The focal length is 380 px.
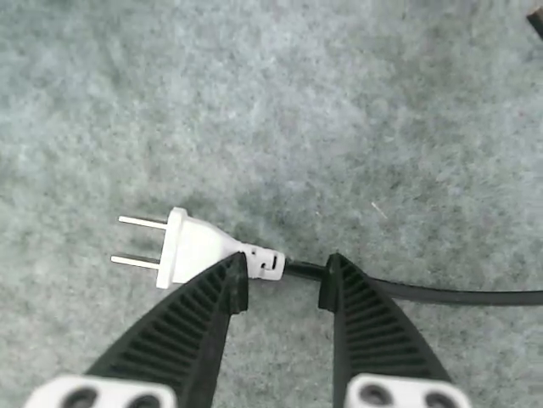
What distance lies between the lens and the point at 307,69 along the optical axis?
0.13 meters

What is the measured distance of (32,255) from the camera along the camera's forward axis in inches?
5.01

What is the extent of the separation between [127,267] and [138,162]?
0.04 meters

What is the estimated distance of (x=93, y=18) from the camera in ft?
0.40

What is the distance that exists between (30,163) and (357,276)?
10.8cm

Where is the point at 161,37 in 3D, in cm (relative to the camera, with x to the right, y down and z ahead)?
(-3.4, -5.1, 12.3)

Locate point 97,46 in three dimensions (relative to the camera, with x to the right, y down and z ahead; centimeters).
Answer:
(-5.4, -4.8, 12.2)

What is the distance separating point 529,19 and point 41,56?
0.520ft

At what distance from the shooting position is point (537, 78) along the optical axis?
0.422 ft

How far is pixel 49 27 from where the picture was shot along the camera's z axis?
4.75 inches

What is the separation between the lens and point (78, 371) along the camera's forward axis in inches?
5.20

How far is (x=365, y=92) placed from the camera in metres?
0.13

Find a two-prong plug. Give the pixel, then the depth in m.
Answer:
(191, 246), 0.121 m

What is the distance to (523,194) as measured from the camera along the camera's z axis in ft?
0.43

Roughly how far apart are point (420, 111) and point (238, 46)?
63 millimetres
